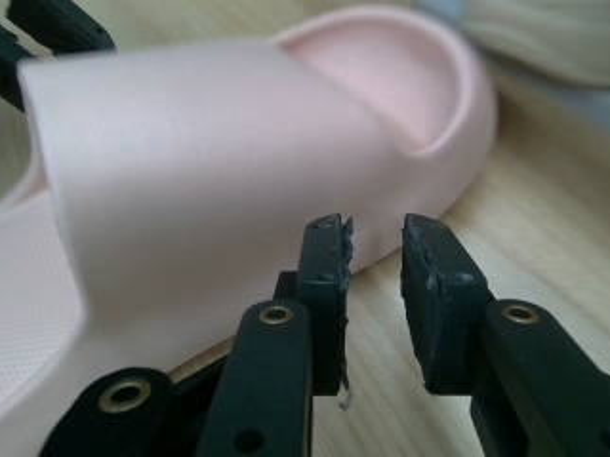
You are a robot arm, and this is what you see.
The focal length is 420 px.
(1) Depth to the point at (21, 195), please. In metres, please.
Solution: 0.208 m
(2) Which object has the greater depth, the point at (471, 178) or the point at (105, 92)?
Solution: the point at (471, 178)
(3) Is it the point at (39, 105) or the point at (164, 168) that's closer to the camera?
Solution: the point at (164, 168)
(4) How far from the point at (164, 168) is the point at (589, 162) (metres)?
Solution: 0.144 m
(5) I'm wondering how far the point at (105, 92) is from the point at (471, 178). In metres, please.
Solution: 0.125 m
